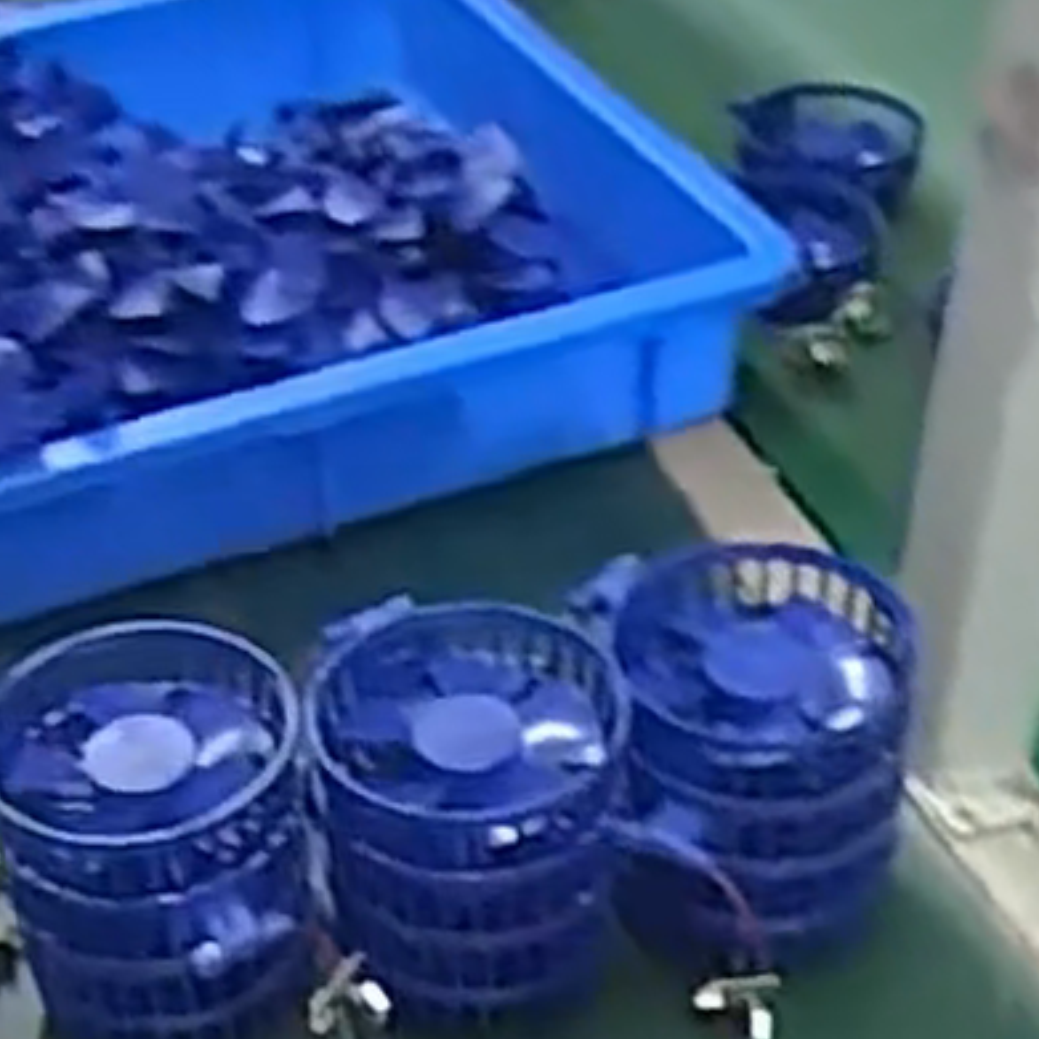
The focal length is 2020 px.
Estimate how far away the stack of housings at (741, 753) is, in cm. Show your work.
Edges: (733, 541), (733, 960)
True size ≈ 12.9 cm
Apparent size = 960 − 541 = 419 px
Distance from the camera = focal length × true size / apparent size = 2020 × 12.9 / 419 = 62.2 cm
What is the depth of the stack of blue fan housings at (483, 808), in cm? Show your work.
Edges: (462, 602), (462, 1019)
True size ≈ 12.8 cm
Apparent size = 1019 − 602 = 417 px
Distance from the camera = focal length × true size / apparent size = 2020 × 12.8 / 417 = 62.0 cm
